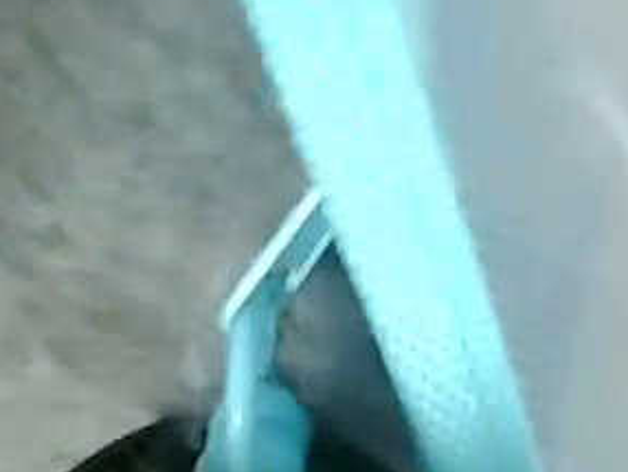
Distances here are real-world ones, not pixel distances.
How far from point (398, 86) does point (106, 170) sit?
1.17 inches

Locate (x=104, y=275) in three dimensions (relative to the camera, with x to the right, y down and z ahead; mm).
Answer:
(-22, 4, 103)

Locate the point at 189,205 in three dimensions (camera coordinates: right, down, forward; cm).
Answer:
(-1.2, -0.3, 9.9)

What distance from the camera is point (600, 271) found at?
0.102 m

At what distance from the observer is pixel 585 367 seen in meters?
0.107

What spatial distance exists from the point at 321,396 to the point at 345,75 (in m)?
0.041

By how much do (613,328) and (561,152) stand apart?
0.070 ft

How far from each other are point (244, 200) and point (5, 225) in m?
0.024

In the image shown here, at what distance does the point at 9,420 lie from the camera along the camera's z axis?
11.2cm

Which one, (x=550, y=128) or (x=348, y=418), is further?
(x=348, y=418)

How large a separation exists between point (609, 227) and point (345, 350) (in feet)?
0.104

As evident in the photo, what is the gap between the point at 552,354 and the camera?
0.107 m

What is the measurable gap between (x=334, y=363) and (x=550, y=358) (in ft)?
0.079

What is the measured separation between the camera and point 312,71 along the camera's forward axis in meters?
0.090

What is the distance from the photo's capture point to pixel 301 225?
0.331ft

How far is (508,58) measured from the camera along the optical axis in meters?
0.091

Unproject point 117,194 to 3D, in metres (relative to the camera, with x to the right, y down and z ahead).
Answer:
(-0.020, -0.004, 0.099)

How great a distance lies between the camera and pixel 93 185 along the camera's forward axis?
0.323 feet

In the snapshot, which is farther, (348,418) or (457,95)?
(348,418)

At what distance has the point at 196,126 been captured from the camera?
0.312 feet

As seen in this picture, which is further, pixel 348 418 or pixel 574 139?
pixel 348 418
